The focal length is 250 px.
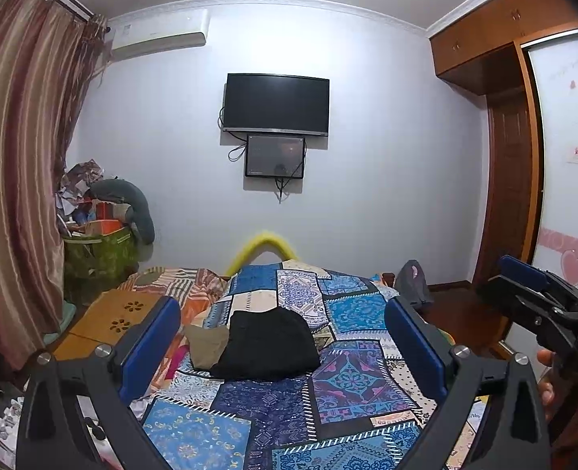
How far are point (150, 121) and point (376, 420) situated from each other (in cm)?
204.5

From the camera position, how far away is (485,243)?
1.882m

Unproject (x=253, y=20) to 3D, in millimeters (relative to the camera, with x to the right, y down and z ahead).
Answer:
(-266, -1671, 1382)

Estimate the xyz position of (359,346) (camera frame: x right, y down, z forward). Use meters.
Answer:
(0.188, 0.293, 0.590)

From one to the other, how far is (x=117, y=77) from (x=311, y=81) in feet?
5.247

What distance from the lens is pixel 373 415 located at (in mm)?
344

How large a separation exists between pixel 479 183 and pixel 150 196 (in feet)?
9.794

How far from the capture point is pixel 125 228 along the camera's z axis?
146.5cm

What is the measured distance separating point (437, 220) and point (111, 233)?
2561 millimetres

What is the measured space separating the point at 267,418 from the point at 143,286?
889 mm

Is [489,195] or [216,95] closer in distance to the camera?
[216,95]

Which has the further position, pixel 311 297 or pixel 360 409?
pixel 311 297

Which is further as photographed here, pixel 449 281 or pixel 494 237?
pixel 449 281

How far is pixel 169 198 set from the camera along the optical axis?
1.657m

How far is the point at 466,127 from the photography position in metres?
1.773

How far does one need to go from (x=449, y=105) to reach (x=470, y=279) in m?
1.781

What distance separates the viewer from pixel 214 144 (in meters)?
1.611

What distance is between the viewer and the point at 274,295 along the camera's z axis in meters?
0.891

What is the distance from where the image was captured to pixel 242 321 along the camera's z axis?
2.180 ft

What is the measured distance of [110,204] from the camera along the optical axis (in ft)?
4.571

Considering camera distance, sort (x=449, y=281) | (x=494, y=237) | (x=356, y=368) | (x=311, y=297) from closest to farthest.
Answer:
1. (x=356, y=368)
2. (x=311, y=297)
3. (x=494, y=237)
4. (x=449, y=281)

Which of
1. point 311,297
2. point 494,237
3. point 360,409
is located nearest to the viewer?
point 360,409

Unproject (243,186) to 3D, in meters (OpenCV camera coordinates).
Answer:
(-0.323, -0.345, 1.704)
